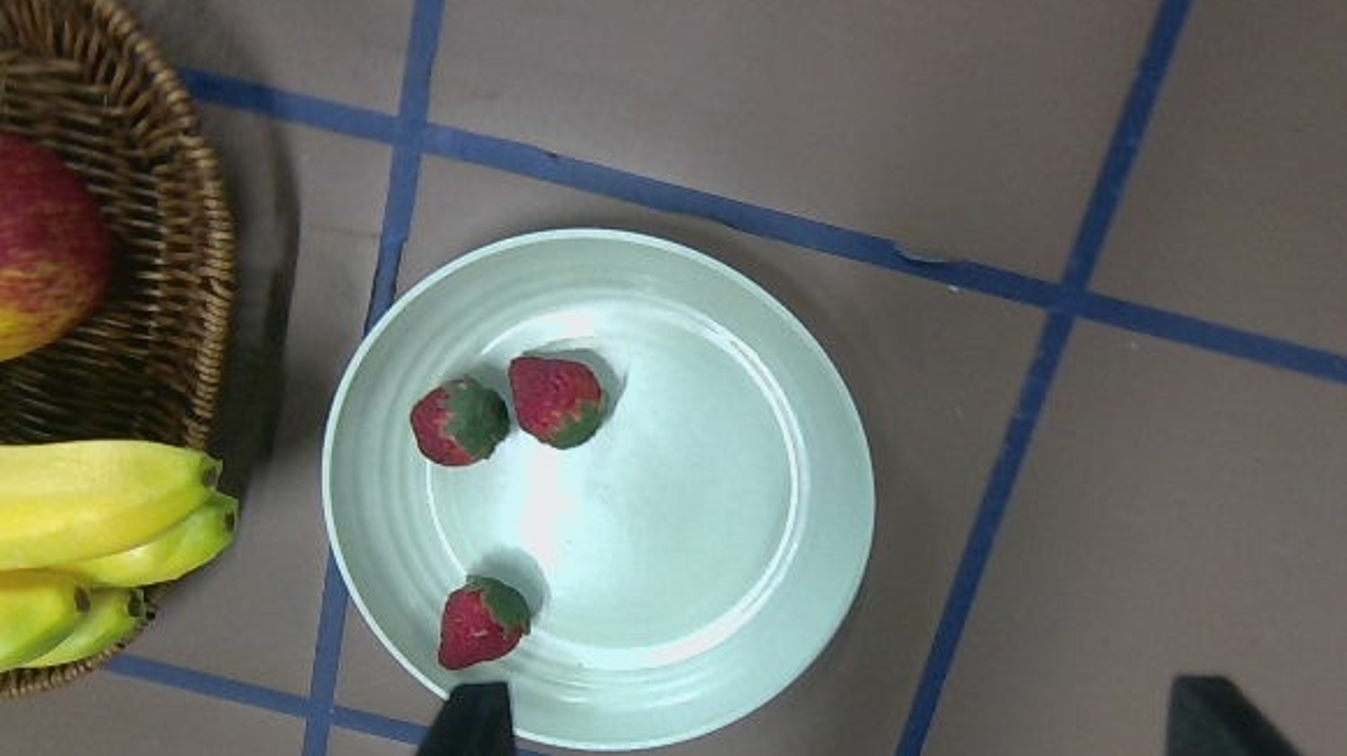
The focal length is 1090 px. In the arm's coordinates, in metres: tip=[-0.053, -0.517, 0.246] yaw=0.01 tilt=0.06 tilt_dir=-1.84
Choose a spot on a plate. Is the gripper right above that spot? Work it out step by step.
Plate: pixel (687, 550)
Spot straight below the gripper: (818, 383)
Offset right in the image: about -0.050 m
Offset up in the image: about -0.070 m
Image right, in the arm's axes = (cos(yaw), sin(yaw)) = (cos(0.01), sin(0.01)) = (1.000, 0.010)
Image up, in the arm's axes = (-sin(yaw), cos(yaw)) = (-0.010, 1.000)
Move = offset right * image right + offset up * image up = -0.050 * (1.000, 0.010) + (-0.070) * (-0.010, 1.000) = (-0.049, -0.071) m
Goal = tip + move = (-0.053, -0.517) + (-0.049, -0.071) = (-0.102, -0.588) m
Length of the move = sqrt((-0.049)^2 + (-0.071)^2) = 0.086 m
Lined up (within 0.02 m)? 0.086 >= 0.02, so no
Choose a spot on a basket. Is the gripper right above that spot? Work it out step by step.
Basket: pixel (89, 89)
Spot straight below the gripper: (818, 383)
Offset right in the image: about -0.249 m
Offset up in the image: about 0.103 m
Image right, in the arm's axes = (cos(yaw), sin(yaw)) = (cos(0.01), sin(0.01)) = (1.000, 0.010)
Image up, in the arm's axes = (-sin(yaw), cos(yaw)) = (-0.010, 1.000)
Move = offset right * image right + offset up * image up = -0.249 * (1.000, 0.010) + 0.103 * (-0.010, 1.000) = (-0.250, 0.101) m
Goal = tip + move = (-0.053, -0.517) + (-0.250, 0.101) = (-0.303, -0.416) m
Length of the move = sqrt((-0.250)^2 + 0.101^2) = 0.270 m
Lined up (within 0.02 m)? 0.270 >= 0.02, so no
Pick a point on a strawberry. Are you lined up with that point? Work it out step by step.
Strawberry: pixel (552, 390)
Spot straight below the gripper: (818, 383)
Offset right in the image: about -0.092 m
Offset up in the image: about -0.001 m
Image right, in the arm's axes = (cos(yaw), sin(yaw)) = (cos(0.01), sin(0.01)) = (1.000, 0.010)
Image up, in the arm's axes = (-sin(yaw), cos(yaw)) = (-0.010, 1.000)
Move = offset right * image right + offset up * image up = -0.092 * (1.000, 0.010) + (-0.001) * (-0.010, 1.000) = (-0.092, -0.002) m
Goal = tip + move = (-0.053, -0.517) + (-0.092, -0.002) = (-0.145, -0.519) m
Length of the move = sqrt((-0.092)^2 + (-0.002)^2) = 0.092 m
Lined up (within 0.02 m)? 0.092 >= 0.02, so no
